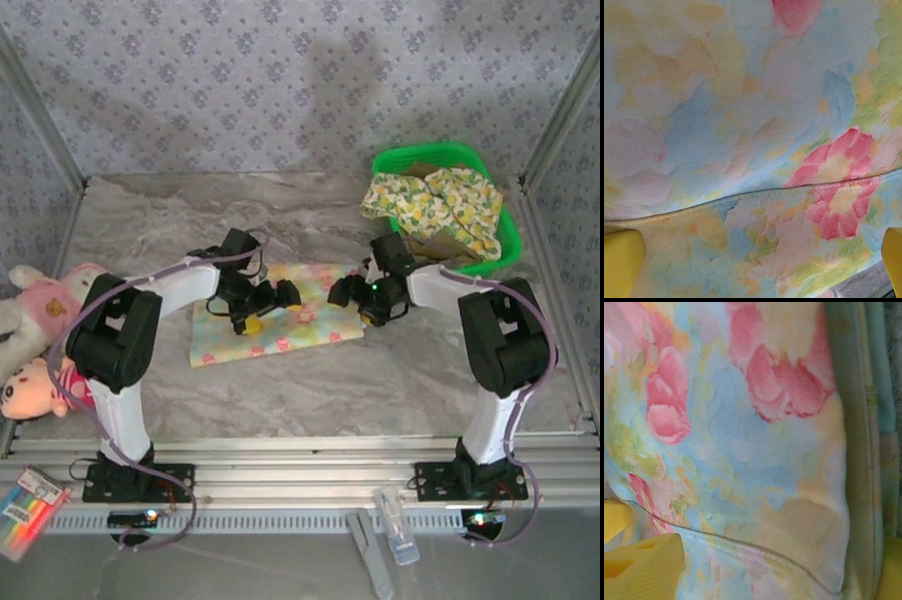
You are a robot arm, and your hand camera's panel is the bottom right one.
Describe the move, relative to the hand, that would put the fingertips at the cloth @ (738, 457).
Left by 0.011 m, up by 0.031 m and forward by 0.012 m.
